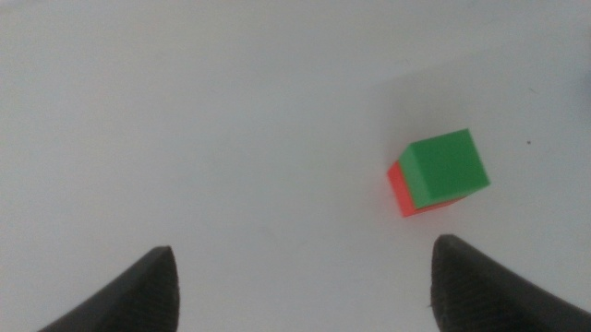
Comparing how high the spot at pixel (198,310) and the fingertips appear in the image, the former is lower.
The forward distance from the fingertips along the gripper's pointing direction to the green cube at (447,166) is 18.9 centimetres.
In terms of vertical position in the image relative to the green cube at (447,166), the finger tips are further down.
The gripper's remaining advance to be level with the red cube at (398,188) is 25.9 centimetres.
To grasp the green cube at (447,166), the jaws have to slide right.
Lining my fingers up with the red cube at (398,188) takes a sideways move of 9.4 centimetres to the right.
